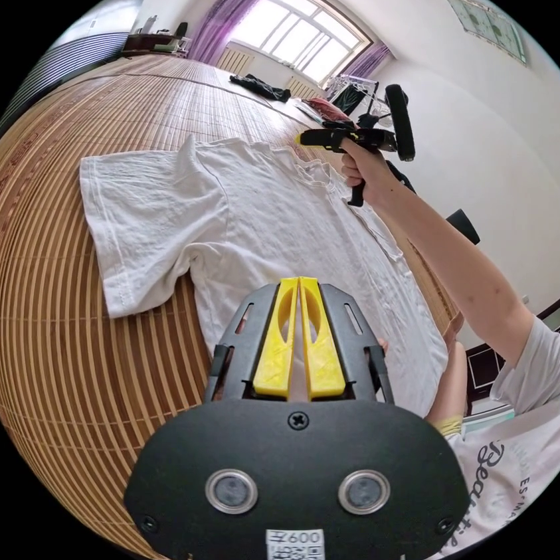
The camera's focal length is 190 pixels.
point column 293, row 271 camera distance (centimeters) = 29.1
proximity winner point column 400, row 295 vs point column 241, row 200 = point column 241, row 200
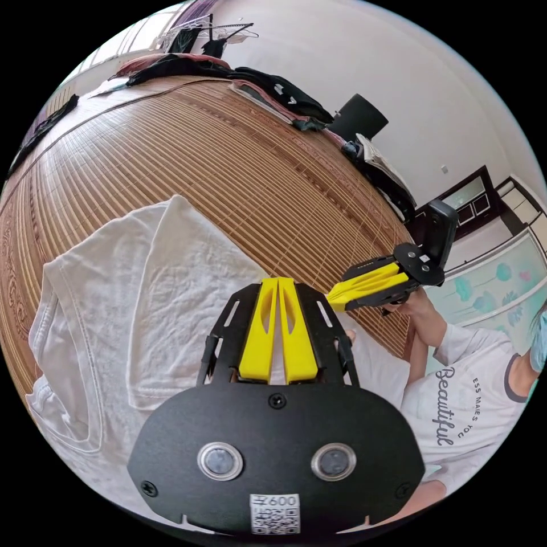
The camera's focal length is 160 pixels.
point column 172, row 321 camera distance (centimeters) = 14.1
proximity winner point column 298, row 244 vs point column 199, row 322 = point column 199, row 322
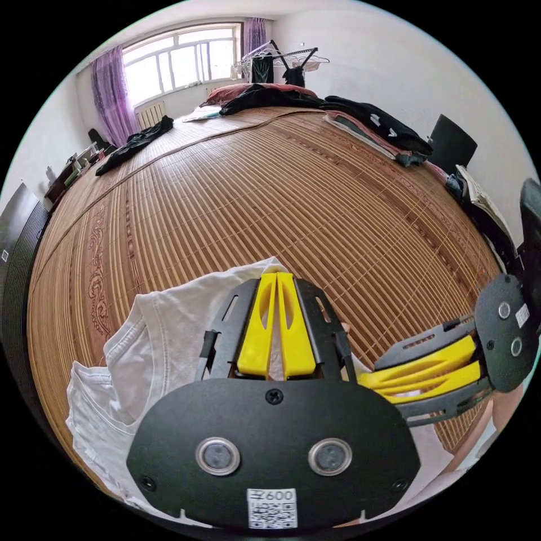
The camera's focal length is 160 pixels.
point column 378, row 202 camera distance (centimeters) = 26.3
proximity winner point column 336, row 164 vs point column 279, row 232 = point column 279, row 232
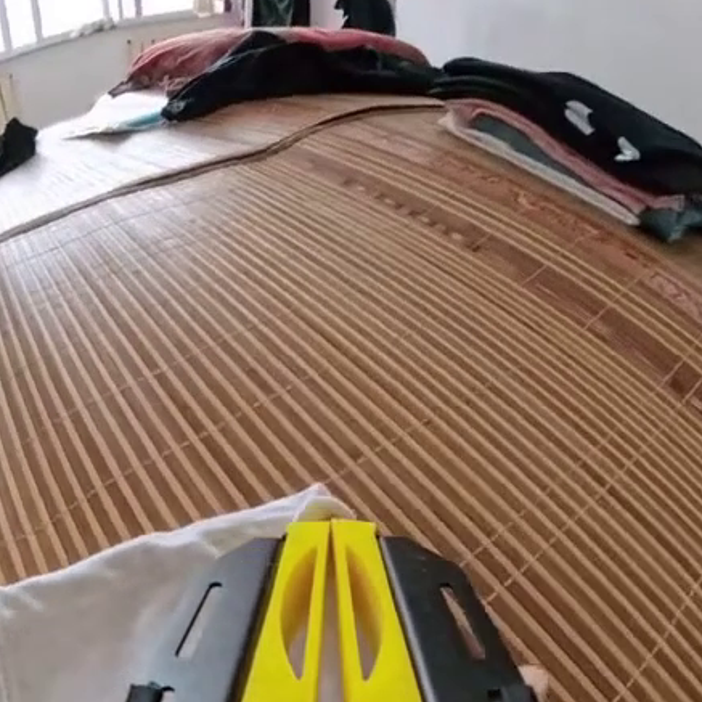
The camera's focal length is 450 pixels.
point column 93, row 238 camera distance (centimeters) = 43.2
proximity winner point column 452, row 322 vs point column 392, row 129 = point column 452, row 322
